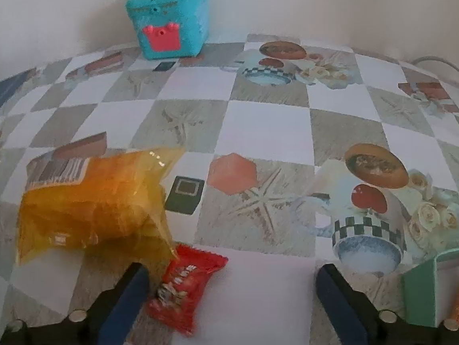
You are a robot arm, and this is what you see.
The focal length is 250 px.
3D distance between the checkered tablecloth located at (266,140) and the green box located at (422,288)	5.3 inches.
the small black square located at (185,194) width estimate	0.8 inches.
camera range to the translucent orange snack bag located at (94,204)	3.9 inches.
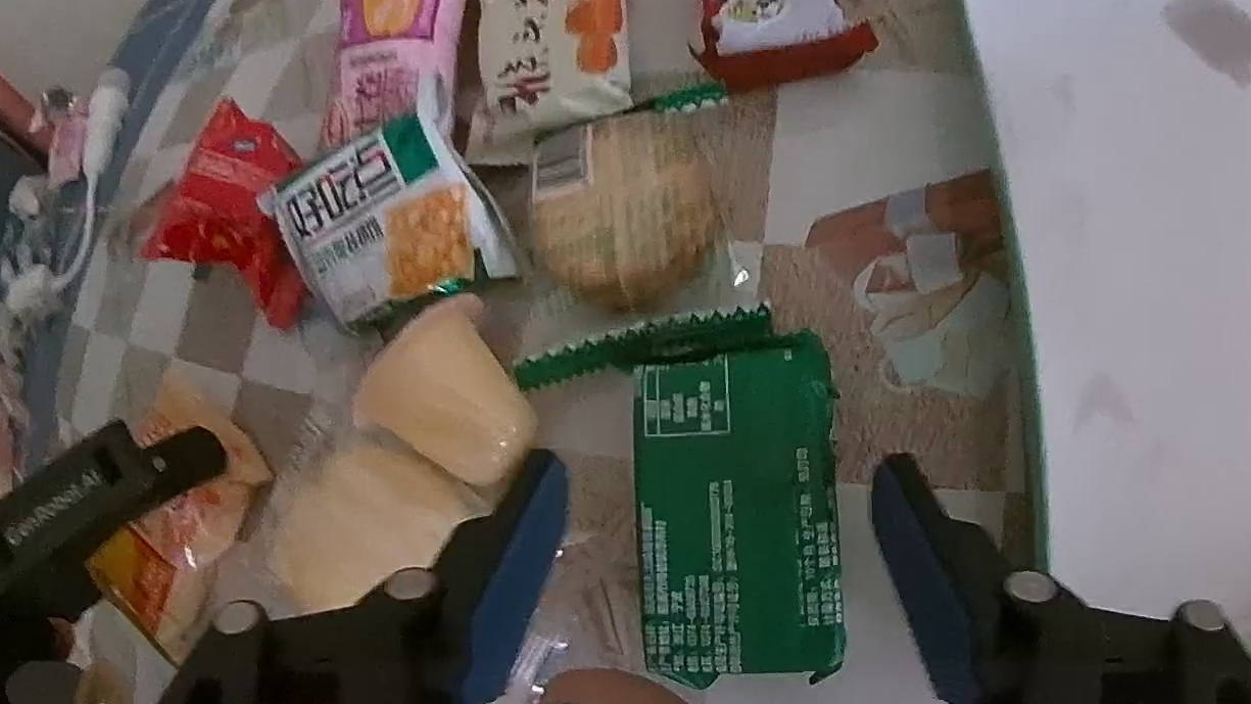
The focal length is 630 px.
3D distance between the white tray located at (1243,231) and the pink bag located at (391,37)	10.9 inches.
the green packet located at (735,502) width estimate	1.6 inches.
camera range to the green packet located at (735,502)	4.8 inches.
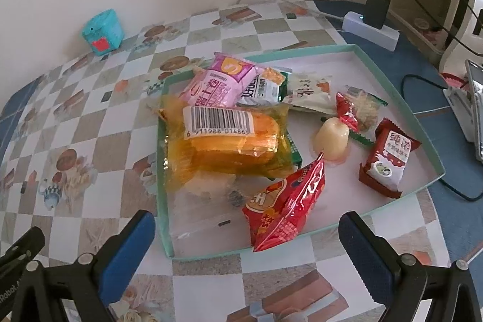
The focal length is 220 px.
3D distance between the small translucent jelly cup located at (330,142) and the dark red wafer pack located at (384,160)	2.3 inches.
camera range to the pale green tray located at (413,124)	8.2 inches.
